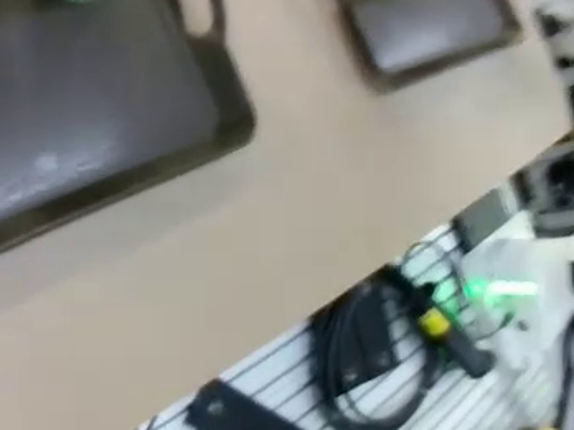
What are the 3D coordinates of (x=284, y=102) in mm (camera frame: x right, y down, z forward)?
(-1, -117, 619)

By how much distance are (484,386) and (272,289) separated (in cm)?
55.9

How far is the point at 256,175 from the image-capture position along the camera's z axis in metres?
0.580

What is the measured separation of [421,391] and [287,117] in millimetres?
451

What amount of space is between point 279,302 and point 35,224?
256 mm

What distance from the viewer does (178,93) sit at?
0.521m

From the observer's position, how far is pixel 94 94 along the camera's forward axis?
0.460 metres

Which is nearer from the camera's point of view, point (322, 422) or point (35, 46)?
point (35, 46)

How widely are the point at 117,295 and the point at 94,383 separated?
2.81 inches

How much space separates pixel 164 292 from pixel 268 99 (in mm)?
229

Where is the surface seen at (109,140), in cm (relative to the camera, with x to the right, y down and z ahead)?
(-13.9, -6.1, 46.0)

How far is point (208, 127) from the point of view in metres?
0.536

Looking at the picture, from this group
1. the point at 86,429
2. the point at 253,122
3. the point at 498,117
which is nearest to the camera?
the point at 86,429

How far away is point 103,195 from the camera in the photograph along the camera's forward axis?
0.445 meters

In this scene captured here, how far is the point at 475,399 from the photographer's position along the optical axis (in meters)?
0.926

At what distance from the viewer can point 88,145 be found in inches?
17.52

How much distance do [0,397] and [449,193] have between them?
63.4 centimetres

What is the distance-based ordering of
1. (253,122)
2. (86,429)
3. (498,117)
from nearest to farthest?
(86,429), (253,122), (498,117)

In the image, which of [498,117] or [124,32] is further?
[498,117]

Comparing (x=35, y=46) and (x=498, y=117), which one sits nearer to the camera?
(x=35, y=46)

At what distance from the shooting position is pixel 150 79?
50.3 centimetres

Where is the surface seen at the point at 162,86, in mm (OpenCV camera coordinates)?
(-106, -114, 510)

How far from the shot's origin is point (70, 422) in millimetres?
401
